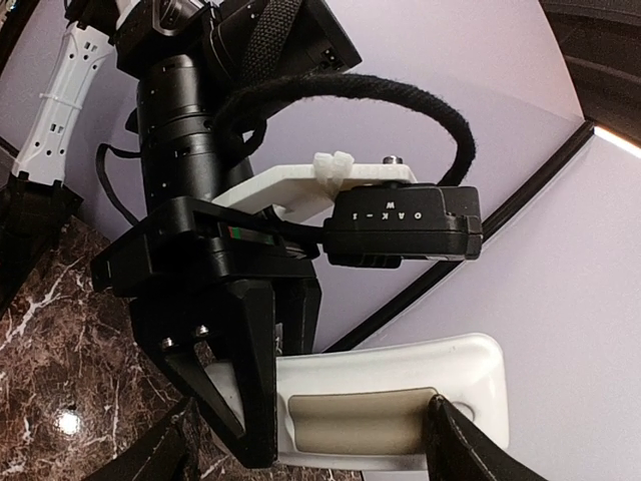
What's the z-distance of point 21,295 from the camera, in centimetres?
34.4 centimetres
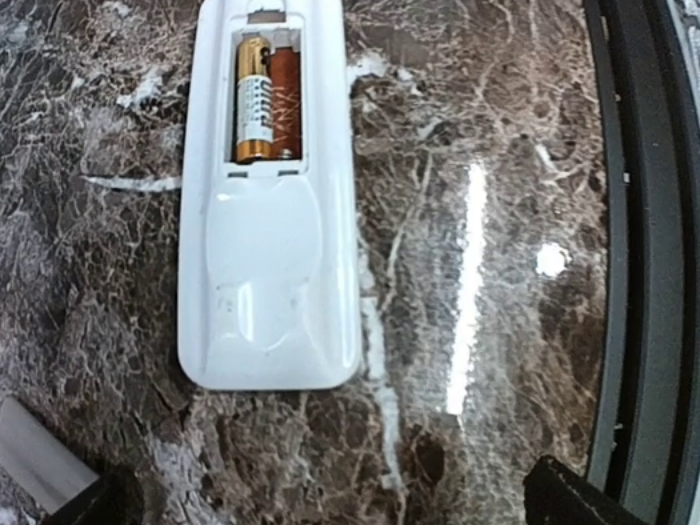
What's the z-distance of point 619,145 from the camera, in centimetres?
15.2 centimetres
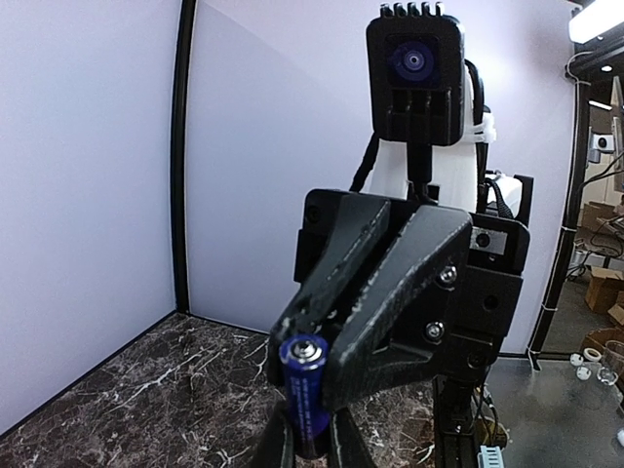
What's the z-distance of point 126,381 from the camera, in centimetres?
59.0 centimetres
